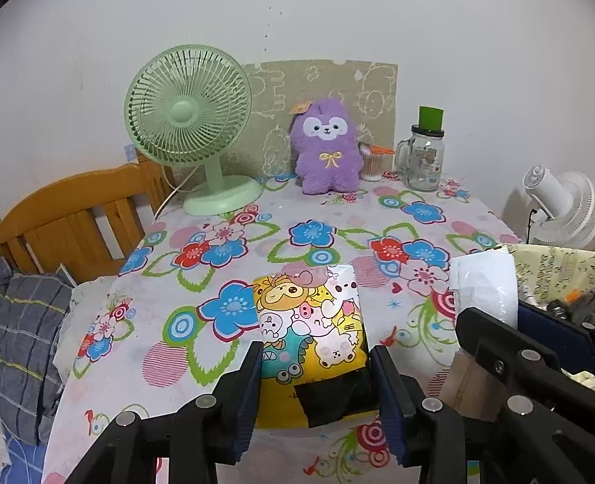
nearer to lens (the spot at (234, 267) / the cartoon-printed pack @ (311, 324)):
The cartoon-printed pack @ (311, 324).
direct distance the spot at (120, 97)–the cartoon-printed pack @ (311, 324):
73cm.
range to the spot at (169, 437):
6cm.
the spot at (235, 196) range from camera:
54cm.
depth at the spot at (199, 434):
6cm.
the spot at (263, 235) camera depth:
44cm.
